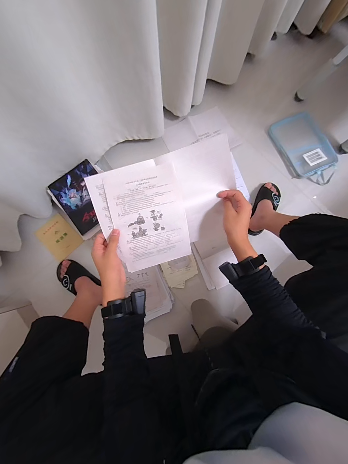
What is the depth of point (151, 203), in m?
0.438
